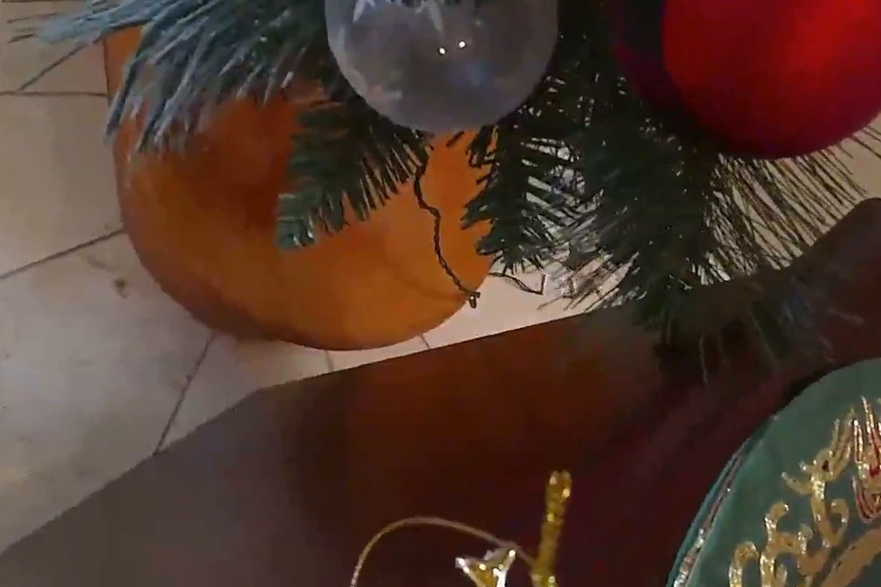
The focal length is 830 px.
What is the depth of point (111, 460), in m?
0.739
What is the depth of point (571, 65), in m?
0.288
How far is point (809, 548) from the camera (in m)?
0.235
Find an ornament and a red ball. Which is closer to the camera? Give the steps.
Ornament: pixel (436, 64), depth ≈ 26.2 cm
Red ball: pixel (747, 23), depth ≈ 17.0 cm
Depths: 17.0 < 26.2
Closer: red ball
